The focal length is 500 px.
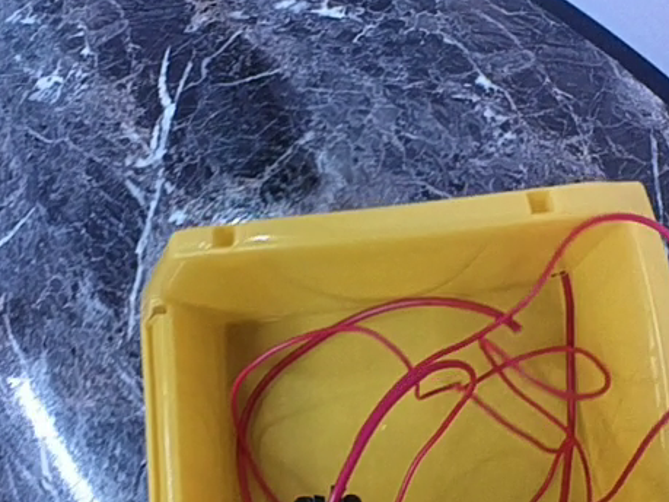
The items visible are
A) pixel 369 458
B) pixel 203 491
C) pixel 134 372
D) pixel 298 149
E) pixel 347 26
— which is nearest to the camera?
pixel 203 491

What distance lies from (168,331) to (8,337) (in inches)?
5.30

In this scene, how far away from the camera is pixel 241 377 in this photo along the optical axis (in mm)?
201

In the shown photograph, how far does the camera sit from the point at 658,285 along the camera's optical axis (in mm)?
114

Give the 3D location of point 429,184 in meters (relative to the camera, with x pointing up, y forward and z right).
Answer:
(0.030, 0.219, 0.042)

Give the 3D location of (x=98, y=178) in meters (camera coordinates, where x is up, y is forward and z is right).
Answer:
(0.040, 0.250, -0.129)

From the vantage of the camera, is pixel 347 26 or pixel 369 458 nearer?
pixel 369 458

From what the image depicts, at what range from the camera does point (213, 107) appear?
0.824ft

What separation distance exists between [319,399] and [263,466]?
0.037 m

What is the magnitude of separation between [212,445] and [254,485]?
0.095 feet

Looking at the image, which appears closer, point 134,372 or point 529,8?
point 134,372

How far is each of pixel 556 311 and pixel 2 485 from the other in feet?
0.934

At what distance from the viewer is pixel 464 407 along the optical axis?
7.29 inches

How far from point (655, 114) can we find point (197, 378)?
0.809 feet

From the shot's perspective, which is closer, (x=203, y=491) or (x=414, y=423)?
(x=203, y=491)

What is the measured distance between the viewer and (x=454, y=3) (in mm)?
250

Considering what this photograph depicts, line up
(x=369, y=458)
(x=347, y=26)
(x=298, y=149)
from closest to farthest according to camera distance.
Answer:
(x=369, y=458)
(x=298, y=149)
(x=347, y=26)

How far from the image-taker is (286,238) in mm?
136

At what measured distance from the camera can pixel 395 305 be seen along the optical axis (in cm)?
19.1

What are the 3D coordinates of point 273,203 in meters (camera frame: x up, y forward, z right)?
(0.022, 0.228, -0.028)

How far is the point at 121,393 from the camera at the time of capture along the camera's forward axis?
211mm

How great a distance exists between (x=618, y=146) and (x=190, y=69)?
0.754 ft

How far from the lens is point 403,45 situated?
24.5 cm
